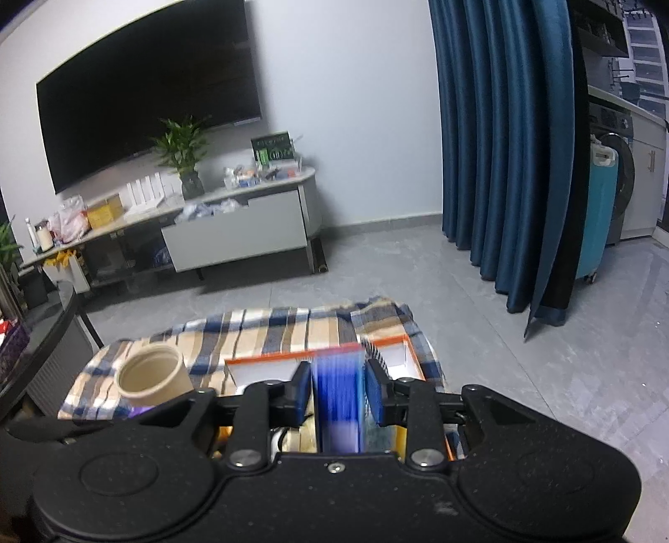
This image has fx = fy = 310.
<question>I need the actual distance from the large dark screen at pixel 146,92 to the pale wall at pixel 356,104, not the on-screen one. Measure in m.</question>
<answer>1.12m</answer>
<question>The grey tiled floor at pixel 398,266 and point 278,208: which one is nearer to the camera?</question>
<answer>Point 278,208</answer>
<question>Where along the depth axis is the pale wall at pixel 356,104, counting from the camera, in m?</question>
<answer>1.40m</answer>
<question>How far do you reckon the grey tiled floor at pixel 398,266 is from point 278,208, in m?</question>
<answer>0.61m</answer>
<question>what depth is the potted plant at pixel 185,153 at
Measure in m.</question>
<answer>1.21m</answer>
<question>please estimate depth for the large dark screen at pixel 146,92
Measure in m.</question>
<answer>1.14m</answer>
<question>Along the viewing direction, how far away is point 90,304, in m?</question>
<answer>1.56m</answer>
